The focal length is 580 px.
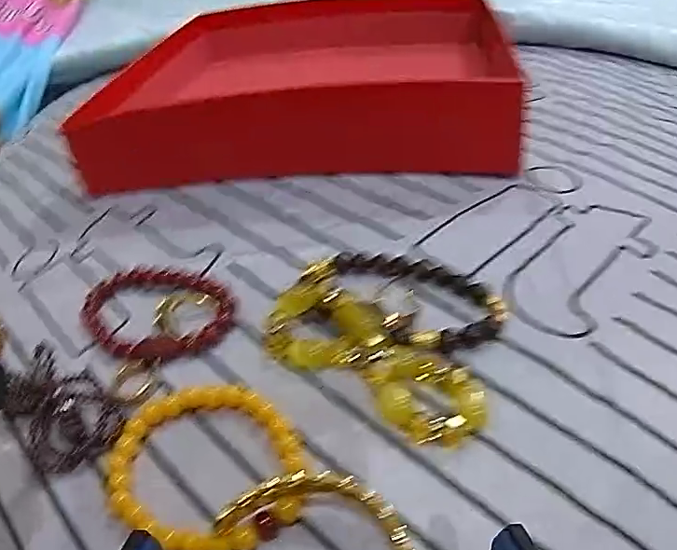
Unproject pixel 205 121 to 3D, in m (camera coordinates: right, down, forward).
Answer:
(-0.064, -0.077, 0.274)

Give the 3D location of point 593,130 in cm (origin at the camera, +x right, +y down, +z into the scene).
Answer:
(14.8, -9.0, 31.1)

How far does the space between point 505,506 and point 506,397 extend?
0.127ft

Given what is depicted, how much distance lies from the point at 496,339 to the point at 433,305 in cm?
2.8

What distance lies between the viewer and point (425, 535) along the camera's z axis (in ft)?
0.458

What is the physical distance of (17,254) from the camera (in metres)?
0.280

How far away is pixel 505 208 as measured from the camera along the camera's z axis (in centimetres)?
25.1

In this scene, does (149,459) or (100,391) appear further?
(100,391)

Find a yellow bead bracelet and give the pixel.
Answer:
[199,400]

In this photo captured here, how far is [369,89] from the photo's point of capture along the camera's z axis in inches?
9.94

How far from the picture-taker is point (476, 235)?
0.238 m

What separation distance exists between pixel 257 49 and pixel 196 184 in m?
0.229

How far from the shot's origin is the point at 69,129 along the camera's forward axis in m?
0.283

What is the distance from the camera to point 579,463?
15.0cm

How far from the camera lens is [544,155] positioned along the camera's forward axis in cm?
29.0

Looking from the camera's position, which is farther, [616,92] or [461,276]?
[616,92]

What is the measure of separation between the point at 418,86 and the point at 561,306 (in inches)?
4.55

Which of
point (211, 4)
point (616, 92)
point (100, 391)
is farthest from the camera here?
point (211, 4)
